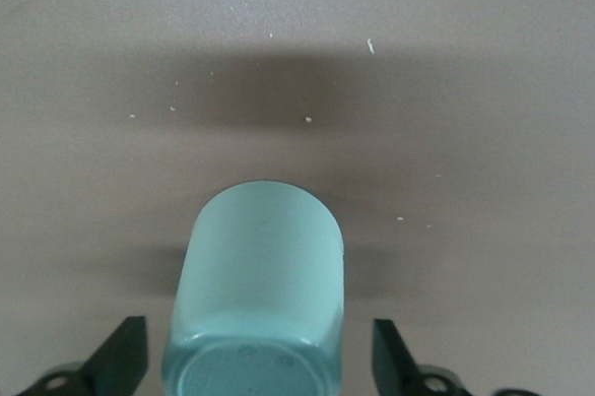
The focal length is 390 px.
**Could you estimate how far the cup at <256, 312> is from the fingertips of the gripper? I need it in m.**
Around 0.056 meters to the cup at <256, 312>.

